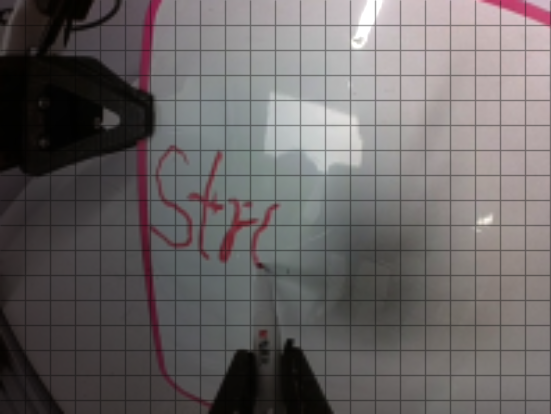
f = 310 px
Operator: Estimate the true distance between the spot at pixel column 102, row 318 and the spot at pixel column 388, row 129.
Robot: Just about 331 millimeters.
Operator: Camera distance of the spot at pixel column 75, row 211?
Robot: Looks like 381 millimeters.
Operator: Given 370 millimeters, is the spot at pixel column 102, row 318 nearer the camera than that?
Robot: Yes.
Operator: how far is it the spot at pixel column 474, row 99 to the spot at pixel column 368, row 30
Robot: That's roughly 48 millimeters.
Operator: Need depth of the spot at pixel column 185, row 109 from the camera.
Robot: Its depth is about 133 millimeters.
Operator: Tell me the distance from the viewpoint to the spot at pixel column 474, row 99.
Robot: Maybe 94 millimeters.
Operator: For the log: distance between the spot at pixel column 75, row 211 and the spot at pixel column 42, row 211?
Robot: It's about 79 millimeters.
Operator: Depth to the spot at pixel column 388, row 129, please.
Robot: About 110 millimeters from the camera.
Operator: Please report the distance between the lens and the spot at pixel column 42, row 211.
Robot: Close to 391 millimeters.
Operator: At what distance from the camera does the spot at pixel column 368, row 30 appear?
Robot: 99 millimeters or so.
